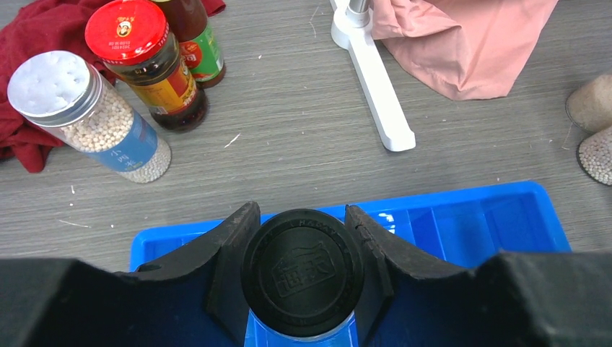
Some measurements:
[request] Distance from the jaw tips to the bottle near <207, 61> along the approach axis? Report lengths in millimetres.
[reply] roughly 244 mm
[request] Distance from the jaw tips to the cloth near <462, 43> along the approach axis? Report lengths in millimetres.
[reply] roughly 247 mm
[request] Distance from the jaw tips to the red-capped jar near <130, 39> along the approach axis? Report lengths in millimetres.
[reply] roughly 163 mm
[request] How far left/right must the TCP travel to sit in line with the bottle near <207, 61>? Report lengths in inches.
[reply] left by 4.3 in
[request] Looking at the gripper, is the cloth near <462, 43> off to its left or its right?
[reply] right
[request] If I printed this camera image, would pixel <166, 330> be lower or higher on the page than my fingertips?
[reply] lower
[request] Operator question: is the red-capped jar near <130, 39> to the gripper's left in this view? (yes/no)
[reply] yes
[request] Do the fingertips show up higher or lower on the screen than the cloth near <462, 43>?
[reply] lower
